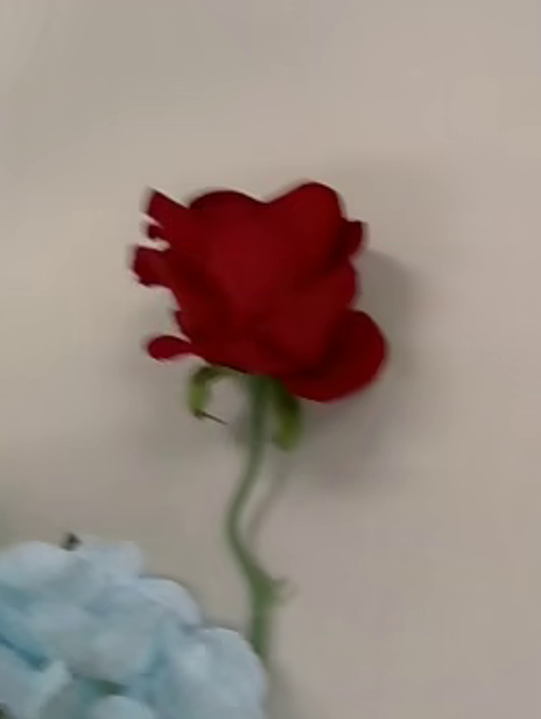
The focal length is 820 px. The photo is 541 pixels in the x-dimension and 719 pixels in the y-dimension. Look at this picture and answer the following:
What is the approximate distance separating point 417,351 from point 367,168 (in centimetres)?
8.0

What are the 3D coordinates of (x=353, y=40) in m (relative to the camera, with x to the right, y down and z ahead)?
(0.033, -0.129, 0.357)

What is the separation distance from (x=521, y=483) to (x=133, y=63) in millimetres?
273

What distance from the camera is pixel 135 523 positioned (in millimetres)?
333

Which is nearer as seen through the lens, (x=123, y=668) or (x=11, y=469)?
(x=123, y=668)

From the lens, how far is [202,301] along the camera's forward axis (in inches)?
10.99

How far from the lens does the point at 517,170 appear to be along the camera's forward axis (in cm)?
30.9

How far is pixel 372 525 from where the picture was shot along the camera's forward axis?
29.0 cm

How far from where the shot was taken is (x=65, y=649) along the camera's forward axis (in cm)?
24.2

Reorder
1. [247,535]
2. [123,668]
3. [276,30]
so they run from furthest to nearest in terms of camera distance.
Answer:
[276,30] > [247,535] > [123,668]

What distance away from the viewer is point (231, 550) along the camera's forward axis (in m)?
0.31

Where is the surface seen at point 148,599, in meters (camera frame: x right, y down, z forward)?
(-0.042, 0.082, 0.270)

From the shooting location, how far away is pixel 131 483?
0.34m

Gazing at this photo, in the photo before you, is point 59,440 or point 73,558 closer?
point 73,558

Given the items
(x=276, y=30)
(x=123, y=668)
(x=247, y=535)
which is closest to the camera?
(x=123, y=668)

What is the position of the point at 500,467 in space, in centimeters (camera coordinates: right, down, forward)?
(7.8, 3.7, 27.8)

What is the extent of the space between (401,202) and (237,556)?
0.490ft

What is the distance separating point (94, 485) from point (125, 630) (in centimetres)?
11.3

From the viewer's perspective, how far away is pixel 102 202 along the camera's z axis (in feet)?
1.29

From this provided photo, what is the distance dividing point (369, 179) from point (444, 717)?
0.20m

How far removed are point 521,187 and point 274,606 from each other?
6.91 inches

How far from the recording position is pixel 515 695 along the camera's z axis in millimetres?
253

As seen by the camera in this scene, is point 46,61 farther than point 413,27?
Yes
